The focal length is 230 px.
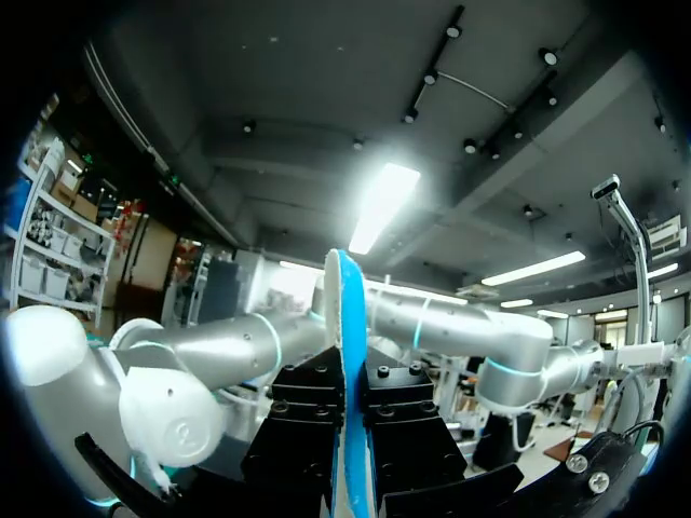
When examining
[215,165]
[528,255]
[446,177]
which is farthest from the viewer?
[528,255]

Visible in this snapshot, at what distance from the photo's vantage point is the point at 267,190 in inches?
120.60

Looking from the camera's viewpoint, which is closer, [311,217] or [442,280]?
[311,217]

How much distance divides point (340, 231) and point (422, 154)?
2.054 metres

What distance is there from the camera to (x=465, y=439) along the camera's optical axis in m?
1.356

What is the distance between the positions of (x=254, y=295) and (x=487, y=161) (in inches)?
175.41

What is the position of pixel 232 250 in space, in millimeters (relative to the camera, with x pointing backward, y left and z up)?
(-4299, 2467, 293)

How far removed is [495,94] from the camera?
1102mm

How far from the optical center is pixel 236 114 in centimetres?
184.8

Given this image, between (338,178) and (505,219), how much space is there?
7.003 feet

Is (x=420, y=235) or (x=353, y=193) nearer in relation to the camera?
(x=353, y=193)

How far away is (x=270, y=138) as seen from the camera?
2.206 metres

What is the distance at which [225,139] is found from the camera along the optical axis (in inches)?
88.24

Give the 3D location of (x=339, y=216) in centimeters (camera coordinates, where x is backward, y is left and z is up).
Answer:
(-333.2, 17.4, 71.9)

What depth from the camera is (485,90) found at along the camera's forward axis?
110.9cm

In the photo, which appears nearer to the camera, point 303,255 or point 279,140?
point 279,140

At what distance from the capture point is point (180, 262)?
137.29 inches

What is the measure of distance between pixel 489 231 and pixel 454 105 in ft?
5.729

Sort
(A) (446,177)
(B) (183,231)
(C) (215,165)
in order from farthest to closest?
(B) (183,231) → (C) (215,165) → (A) (446,177)

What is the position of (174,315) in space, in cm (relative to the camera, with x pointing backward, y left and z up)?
(-325.2, 331.0, -94.8)

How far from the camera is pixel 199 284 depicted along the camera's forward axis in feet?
11.577

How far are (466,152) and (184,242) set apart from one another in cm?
476.7

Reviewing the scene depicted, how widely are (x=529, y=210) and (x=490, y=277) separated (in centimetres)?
162.4
